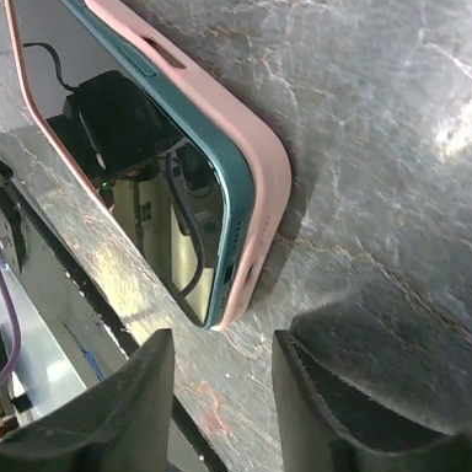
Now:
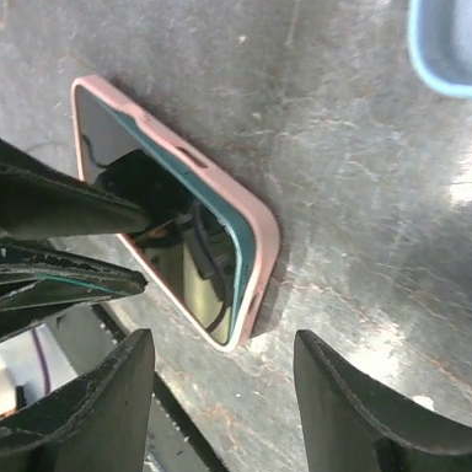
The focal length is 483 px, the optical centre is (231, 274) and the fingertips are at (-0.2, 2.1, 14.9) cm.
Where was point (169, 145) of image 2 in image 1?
[129, 33]
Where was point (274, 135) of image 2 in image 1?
[288, 6]
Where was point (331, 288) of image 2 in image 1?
[369, 255]
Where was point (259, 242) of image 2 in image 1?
[261, 183]
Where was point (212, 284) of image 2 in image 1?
[192, 242]
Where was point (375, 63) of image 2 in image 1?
out of view
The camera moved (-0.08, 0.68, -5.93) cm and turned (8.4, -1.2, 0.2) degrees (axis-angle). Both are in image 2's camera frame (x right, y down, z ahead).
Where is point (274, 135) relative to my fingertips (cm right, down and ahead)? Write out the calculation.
In image 1: (288, 6)
Lens distortion: small
Without the rotation = (288, 6) rotated by (-8.4, 1.2, -0.2) degrees = (293, 91)
Disparity in y = 91 − 135 = -44 px
Pixels from centre = 91 − 274 = -183 px
Depth = (focal length × move down − pixels from centre × move ahead) / disparity = (483 × 0.68 − (-183) × (-5.93)) / (-44) = (328.44 − 1085.19) / (-44) = -756.75 / (-44) = 17.2 cm
Right of the camera = (x − centre x) × depth / focal length = (274 − 231) × 17.2 / 483 = 1.5 cm
Down from the camera = (y − centre y) × depth / focal length = (135 − 274) × 17.2 / 483 = -4.9 cm
Offset = (right, down, depth) − fingertips = (1.5, -4.9, 17.2) − (-0.2, 2.1, 14.9) = (1.7, -7.0, 2.3) cm
Between the fingers? no
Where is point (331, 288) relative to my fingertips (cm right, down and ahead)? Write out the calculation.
In image 1: (369, 255)
Lens distortion: small
Without the rotation = (369, 255) rotated by (-8.4, 1.2, -0.2) degrees = (381, 326)
Disparity in x = 381 − 331 = 50 px
Pixels from centre = 381 − 231 = 150 px
Depth = (focal length × move right − pixels from centre × move ahead) / disparity = (483 × (-0.08) − 150 × (-5.93)) / 50 = (-38.64 − (-889.5)) / 50 = 850.86 / 50 = 17.0 cm
Right of the camera = (x − centre x) × depth / focal length = (331 − 231) × 17.0 / 483 = 3.5 cm
Down from the camera = (y − centre y) × depth / focal length = (288 − 274) × 17.0 / 483 = 0.5 cm
Offset = (right, down, depth) − fingertips = (3.5, 0.5, 17.0) − (-0.2, 2.1, 14.9) = (3.7, -1.6, 2.1) cm
Between the fingers? no
